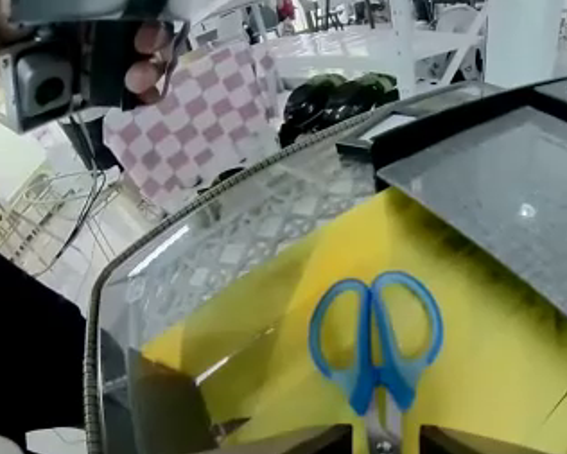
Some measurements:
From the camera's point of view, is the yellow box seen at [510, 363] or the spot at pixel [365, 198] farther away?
It would be the spot at pixel [365, 198].
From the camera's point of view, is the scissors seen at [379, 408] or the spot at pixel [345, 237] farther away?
It would be the spot at pixel [345, 237].
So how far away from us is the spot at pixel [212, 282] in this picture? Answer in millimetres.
I'd say 254 millimetres.
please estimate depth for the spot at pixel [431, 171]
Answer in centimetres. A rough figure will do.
It's 13 centimetres away.
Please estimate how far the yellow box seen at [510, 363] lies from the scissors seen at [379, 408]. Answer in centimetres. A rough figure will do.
I'd say 7 centimetres.
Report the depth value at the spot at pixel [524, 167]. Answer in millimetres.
I'd say 105 millimetres.
